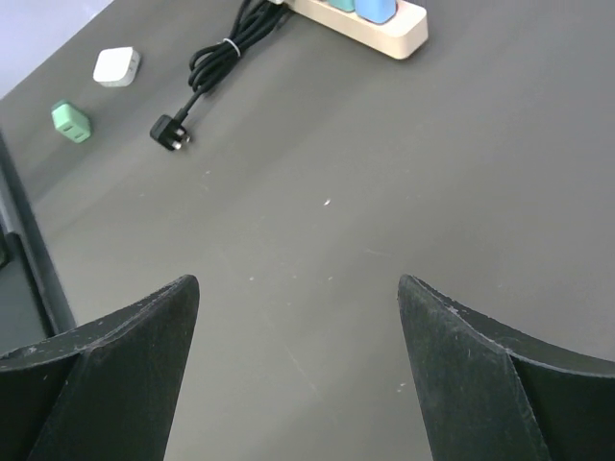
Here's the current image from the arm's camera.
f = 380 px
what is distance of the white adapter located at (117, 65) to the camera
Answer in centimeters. About 54.3 cm.
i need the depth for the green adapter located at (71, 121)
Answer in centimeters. About 50.6 cm.
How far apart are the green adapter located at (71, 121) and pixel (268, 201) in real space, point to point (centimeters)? About 32.0 cm.
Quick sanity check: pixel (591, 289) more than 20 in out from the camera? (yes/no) No.
